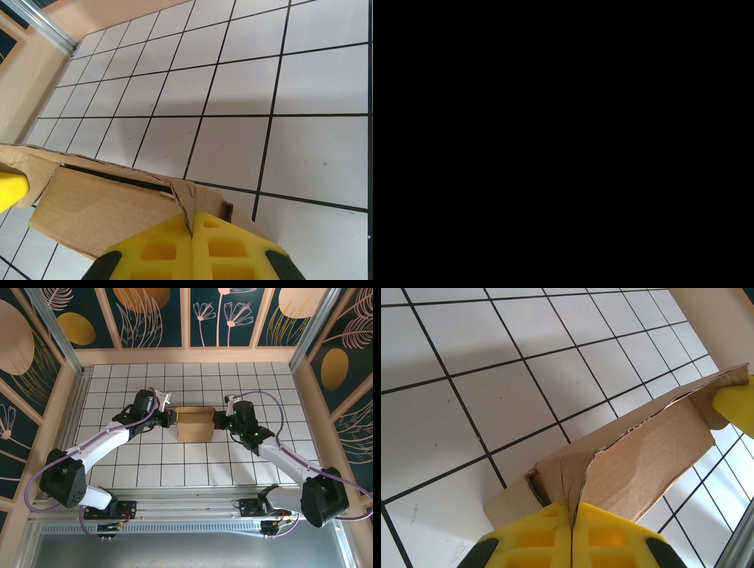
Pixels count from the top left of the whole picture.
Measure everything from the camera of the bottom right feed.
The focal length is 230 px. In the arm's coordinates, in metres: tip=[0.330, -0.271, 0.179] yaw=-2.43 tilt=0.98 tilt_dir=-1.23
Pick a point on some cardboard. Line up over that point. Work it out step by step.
Cardboard: pixel (642, 463)
Spot straight below the gripper: (492, 523)
Offset right in the image: about 0.066 m
Offset up in the image: about 0.033 m
Image right, in the arm's axes = (cos(yaw), sin(yaw)) = (cos(-2.43), sin(-2.43)) = (-0.757, -0.653)
Image up, in the arm's axes = (-sin(yaw), cos(yaw)) = (0.653, -0.757)
Move = offset right * image right + offset up * image up = 0.066 * (-0.757, -0.653) + 0.033 * (0.653, -0.757) = (-0.028, -0.068) m
New position = tip + move = (0.330, -0.271) + (-0.028, -0.068) = (0.302, -0.339) m
Distance to move = sqrt((-0.028)^2 + (-0.068)^2) = 0.074 m
Already lined up (within 0.02 m)? 0.074 >= 0.02, so no
